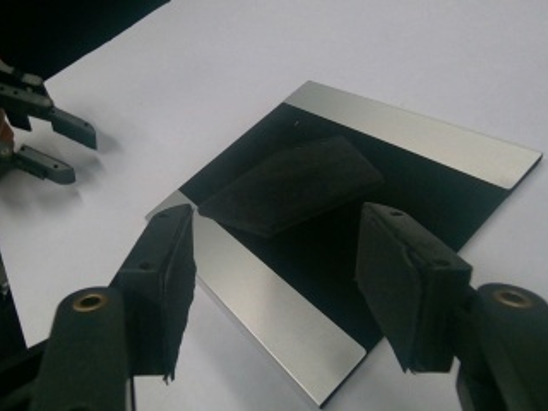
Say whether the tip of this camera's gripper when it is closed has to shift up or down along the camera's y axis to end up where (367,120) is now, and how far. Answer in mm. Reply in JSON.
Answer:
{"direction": "up", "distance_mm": 61}

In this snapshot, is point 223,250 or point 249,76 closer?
point 223,250

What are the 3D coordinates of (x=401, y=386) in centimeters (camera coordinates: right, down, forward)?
(4.8, 6.9, 14.6)

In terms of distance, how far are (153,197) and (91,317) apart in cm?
20.6

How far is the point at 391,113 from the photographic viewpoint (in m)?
0.242

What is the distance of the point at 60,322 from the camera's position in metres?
0.058

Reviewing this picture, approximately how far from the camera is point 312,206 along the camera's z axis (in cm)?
21.1

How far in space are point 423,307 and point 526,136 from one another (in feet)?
0.574

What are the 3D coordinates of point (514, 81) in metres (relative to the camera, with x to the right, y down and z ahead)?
(0.142, -0.074, 0.231)

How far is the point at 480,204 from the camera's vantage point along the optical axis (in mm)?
185

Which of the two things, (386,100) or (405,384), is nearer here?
(405,384)

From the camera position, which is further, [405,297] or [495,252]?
[495,252]

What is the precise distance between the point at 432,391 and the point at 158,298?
121 millimetres

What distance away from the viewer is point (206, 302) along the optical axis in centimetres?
19.2

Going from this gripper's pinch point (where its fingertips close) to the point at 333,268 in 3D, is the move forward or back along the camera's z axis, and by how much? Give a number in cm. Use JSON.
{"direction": "forward", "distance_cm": 7.1}

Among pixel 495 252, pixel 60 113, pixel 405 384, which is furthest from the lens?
pixel 60 113

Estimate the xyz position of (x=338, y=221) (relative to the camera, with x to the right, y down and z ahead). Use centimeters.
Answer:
(3.3, 0.9, 20.0)

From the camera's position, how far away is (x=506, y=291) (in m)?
0.070

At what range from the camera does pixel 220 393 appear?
0.528 feet

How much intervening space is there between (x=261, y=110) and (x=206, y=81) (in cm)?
8.6

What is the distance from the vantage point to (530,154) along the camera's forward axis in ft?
0.639

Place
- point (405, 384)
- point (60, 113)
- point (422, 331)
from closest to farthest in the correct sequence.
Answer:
point (422, 331) < point (405, 384) < point (60, 113)

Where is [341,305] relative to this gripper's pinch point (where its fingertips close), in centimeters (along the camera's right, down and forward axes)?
(3.0, 3.9, 5.8)

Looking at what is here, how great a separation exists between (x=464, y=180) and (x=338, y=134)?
7.9 centimetres

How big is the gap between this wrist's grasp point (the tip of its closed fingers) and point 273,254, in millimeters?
87

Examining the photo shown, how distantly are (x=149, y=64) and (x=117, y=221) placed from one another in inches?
8.73

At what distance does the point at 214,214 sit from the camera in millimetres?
227
